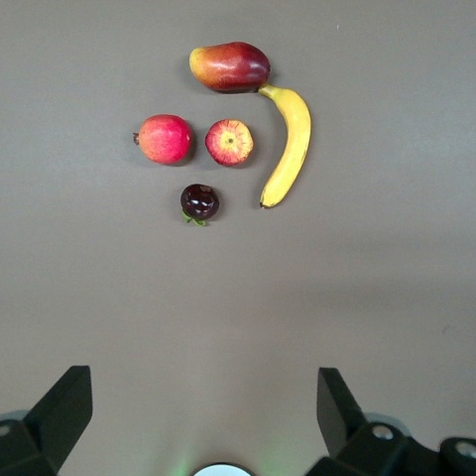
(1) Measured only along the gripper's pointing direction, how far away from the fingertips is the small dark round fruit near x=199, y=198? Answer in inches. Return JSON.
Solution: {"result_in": 17.3}
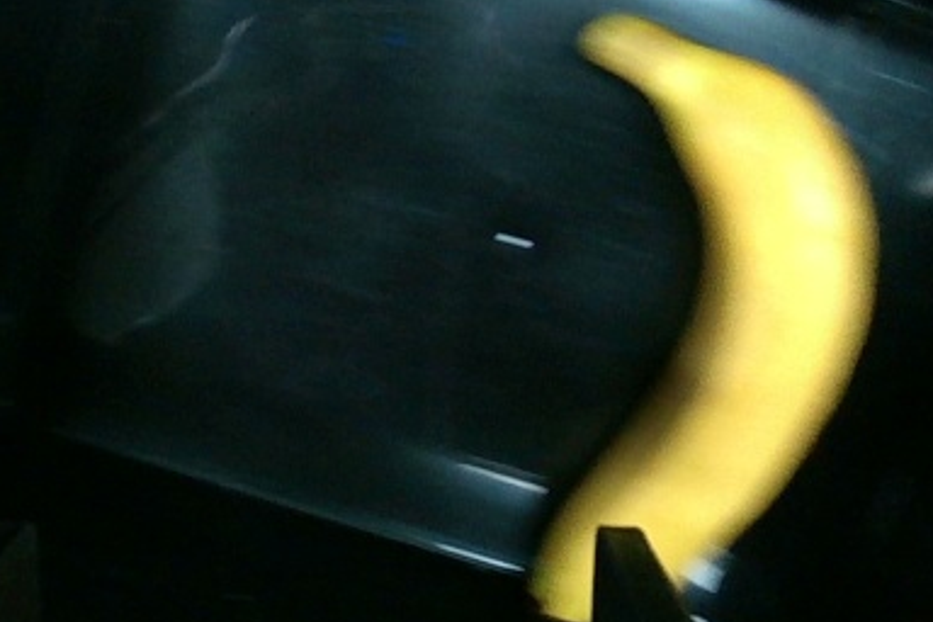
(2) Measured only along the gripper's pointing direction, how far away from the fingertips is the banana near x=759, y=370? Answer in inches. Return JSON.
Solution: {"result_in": 4.0}
